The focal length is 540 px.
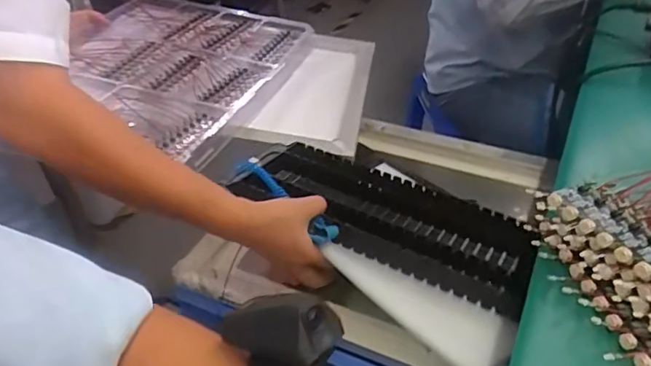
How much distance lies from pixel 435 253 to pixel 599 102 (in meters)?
0.256

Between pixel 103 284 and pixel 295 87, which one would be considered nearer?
pixel 103 284

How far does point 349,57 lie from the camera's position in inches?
41.85

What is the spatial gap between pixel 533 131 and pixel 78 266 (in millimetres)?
878

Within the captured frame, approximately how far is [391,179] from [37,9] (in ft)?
1.459

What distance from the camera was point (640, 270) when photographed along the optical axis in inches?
14.08

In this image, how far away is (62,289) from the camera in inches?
10.77

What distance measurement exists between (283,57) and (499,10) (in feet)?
1.309

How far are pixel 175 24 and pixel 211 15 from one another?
0.077 meters

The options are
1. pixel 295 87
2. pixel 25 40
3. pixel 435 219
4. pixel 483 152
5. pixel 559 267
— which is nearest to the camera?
pixel 559 267

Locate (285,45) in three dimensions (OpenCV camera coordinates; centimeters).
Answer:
(-7.8, -26.6, 104.0)

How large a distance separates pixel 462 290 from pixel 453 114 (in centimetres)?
57.2

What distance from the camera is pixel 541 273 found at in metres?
0.400

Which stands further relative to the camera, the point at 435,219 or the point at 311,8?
the point at 311,8

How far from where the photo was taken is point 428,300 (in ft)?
1.902

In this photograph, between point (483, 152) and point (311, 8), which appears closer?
point (483, 152)

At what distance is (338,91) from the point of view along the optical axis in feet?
3.083

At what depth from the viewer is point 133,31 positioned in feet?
3.348

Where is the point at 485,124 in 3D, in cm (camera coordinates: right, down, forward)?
(31.0, -11.4, 104.1)

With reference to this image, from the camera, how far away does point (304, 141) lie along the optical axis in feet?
2.635

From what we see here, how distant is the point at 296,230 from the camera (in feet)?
1.914

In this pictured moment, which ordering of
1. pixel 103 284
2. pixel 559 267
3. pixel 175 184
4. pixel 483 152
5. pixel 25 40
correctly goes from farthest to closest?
pixel 483 152 → pixel 175 184 → pixel 25 40 → pixel 559 267 → pixel 103 284

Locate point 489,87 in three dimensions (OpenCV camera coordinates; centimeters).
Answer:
(30.9, -18.0, 101.1)
